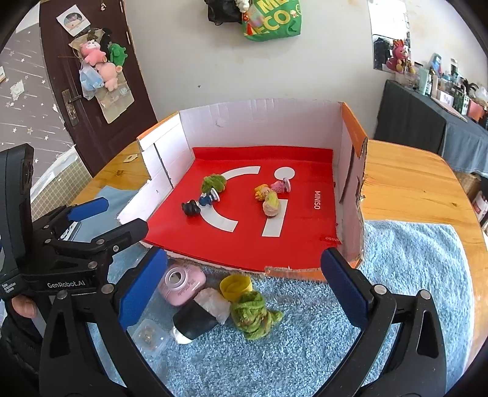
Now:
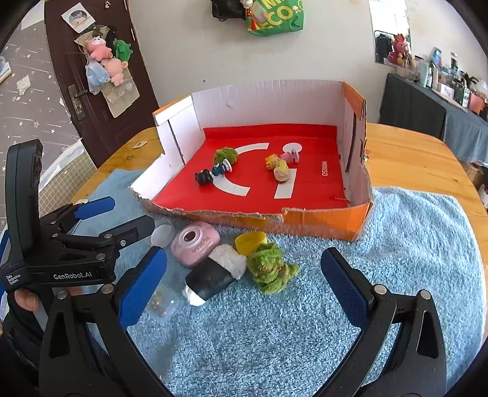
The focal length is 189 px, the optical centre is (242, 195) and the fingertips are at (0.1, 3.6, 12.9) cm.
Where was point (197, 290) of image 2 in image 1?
[184, 331]
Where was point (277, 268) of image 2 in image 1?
[260, 318]
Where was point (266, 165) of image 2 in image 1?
[255, 196]
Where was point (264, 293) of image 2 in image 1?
[247, 338]
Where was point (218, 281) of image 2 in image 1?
[204, 324]
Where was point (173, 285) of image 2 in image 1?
[162, 322]
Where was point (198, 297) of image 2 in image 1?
[185, 338]
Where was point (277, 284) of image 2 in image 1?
[259, 333]
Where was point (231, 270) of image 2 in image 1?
[215, 315]
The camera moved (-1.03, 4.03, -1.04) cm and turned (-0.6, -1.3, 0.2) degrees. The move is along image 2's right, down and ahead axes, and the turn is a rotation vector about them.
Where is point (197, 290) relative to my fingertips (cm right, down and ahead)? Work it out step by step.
Same point in image 1: (184, 331)
Lens distortion: too large to triangulate
Depth ≈ 14.3 cm
Right of the camera ≈ -3.8 cm
Down from the camera ≈ 8.1 cm
From the fingertips = (right, down, depth) - fingertips = (-3.8, 8.1, 14.3) - (0.1, 3.6, 12.9) = (-3.9, 4.5, 1.4) cm
Is that point where the fingertips would close? no
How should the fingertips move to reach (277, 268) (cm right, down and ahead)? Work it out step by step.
Same point in image 1: (260, 318)
Lens distortion: too large to triangulate
Depth ≈ 13.8 cm
Right of the camera ≈ 2.8 cm
Down from the camera ≈ 5.7 cm
From the fingertips = (right, down, depth) - fingertips = (2.8, 5.7, 13.8) - (0.1, 3.6, 12.9) = (2.7, 2.1, 0.9) cm
Is that point where the fingertips would close? no
